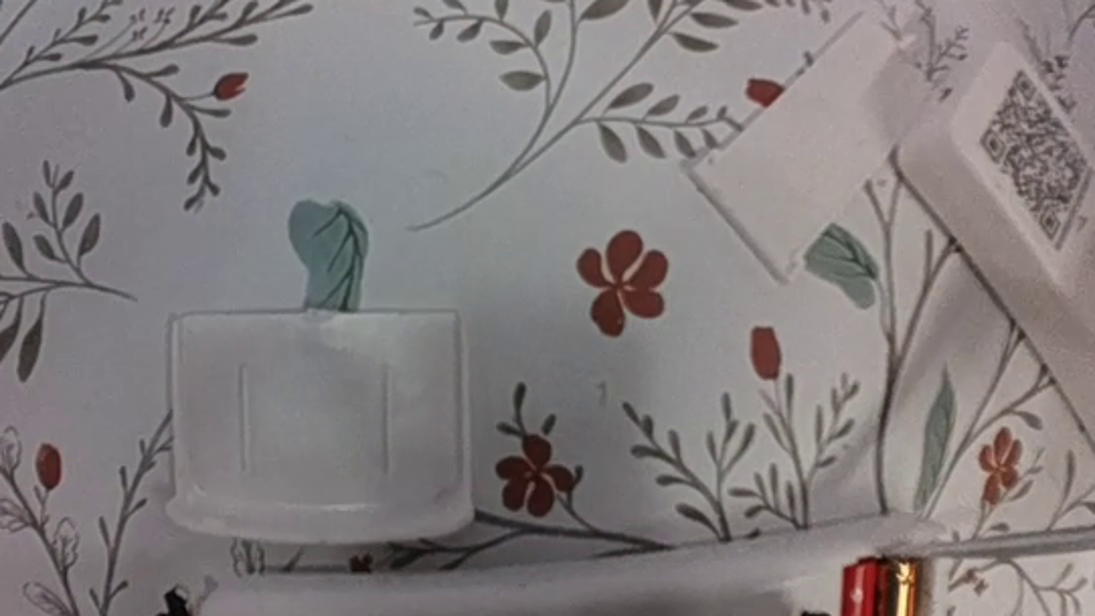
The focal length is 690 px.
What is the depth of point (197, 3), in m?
0.113
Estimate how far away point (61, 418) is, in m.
0.105
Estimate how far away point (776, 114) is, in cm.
11.9
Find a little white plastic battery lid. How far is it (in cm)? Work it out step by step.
Position in the image: (320, 422)
Opposite edges: (320, 313), (320, 542)
Span in pixels = 542 - 313 = 229 px
Physical span ≈ 3.8 cm
Depth = focal length × physical span / span in pixels = 690 × 3.8 / 229 = 11.4 cm
